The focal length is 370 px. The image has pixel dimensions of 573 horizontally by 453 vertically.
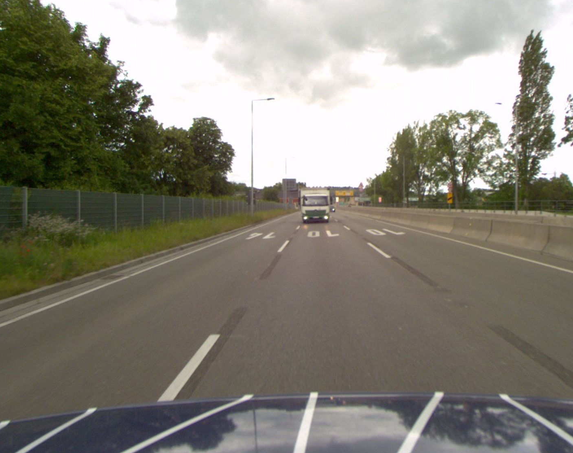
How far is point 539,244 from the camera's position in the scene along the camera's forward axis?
9932 mm

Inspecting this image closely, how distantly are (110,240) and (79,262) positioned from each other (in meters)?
4.34

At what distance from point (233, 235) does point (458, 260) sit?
46.0 feet

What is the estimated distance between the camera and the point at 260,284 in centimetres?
817

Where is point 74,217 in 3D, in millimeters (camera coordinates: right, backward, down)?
(-7629, -14099, -340)

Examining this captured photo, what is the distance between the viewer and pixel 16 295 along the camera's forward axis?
23.2 ft

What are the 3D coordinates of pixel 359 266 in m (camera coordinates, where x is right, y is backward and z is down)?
(1.98, -9.79, 1.05)

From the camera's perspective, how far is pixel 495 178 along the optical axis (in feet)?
154

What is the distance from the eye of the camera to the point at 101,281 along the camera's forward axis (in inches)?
359

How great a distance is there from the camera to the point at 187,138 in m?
47.0

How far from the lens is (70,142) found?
2021cm

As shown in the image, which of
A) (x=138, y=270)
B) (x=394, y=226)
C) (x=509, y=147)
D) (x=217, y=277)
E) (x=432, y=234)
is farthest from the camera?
(x=509, y=147)

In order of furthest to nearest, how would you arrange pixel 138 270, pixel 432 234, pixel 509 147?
pixel 509 147 > pixel 432 234 > pixel 138 270

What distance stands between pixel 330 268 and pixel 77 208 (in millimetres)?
10070

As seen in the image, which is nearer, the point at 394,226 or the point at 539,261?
the point at 539,261

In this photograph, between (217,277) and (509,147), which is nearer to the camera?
(217,277)

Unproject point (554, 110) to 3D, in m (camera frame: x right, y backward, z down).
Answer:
(29.72, -38.16, -12.83)

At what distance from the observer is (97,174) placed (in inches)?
885

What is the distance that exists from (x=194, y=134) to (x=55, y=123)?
32.1 metres

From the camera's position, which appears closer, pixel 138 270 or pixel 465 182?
pixel 138 270

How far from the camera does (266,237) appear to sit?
65.4 feet

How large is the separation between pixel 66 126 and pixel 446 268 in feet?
63.2

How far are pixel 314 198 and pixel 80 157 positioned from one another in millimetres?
18038
